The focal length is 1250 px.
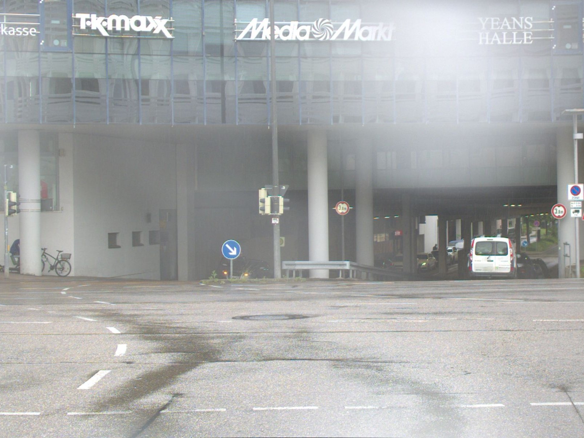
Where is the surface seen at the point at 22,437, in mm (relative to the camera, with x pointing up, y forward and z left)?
(-1474, 8480, 1827)

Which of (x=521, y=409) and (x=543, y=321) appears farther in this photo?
(x=543, y=321)

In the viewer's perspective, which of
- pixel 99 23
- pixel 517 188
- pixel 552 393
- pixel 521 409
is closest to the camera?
pixel 521 409

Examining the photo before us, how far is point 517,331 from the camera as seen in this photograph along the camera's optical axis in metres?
16.6

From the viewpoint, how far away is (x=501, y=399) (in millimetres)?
10064

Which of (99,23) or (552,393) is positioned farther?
(99,23)

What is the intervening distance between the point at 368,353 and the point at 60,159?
1457 inches

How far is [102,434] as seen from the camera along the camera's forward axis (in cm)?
857

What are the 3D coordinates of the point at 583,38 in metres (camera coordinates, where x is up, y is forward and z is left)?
(6.77, 47.22, -11.02)

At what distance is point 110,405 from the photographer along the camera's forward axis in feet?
33.1

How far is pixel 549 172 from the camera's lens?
183 ft

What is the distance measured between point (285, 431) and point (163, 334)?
853cm

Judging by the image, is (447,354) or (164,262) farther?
(164,262)

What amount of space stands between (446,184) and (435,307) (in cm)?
3596

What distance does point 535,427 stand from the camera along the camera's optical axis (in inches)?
347

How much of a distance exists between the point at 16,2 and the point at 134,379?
34.2 m

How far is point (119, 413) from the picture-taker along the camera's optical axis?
9.65m

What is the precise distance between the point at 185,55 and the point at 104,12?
3368mm

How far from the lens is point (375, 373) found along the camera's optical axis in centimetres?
1191

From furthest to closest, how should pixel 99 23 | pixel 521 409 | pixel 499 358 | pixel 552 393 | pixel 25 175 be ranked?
pixel 25 175 > pixel 99 23 > pixel 499 358 > pixel 552 393 > pixel 521 409

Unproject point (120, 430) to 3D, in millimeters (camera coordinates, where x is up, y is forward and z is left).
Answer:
(-1485, 8829, 1208)

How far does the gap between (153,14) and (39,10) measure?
432 cm

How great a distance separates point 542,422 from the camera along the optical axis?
8.96m
